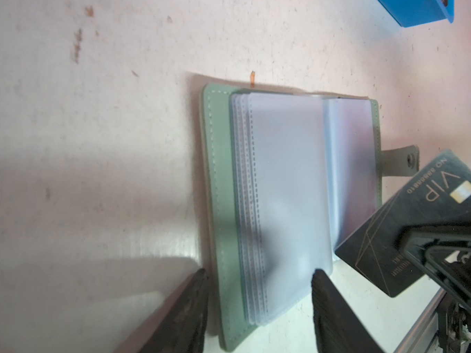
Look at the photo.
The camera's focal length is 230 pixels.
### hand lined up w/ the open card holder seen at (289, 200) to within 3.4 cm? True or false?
true

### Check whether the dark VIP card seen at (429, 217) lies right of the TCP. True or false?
true

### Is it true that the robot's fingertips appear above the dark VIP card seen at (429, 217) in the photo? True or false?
false

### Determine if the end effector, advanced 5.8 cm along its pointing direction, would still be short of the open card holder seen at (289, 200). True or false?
false

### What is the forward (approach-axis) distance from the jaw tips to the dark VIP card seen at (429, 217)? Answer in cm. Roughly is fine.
4 cm

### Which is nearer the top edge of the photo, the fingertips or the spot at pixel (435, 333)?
the fingertips

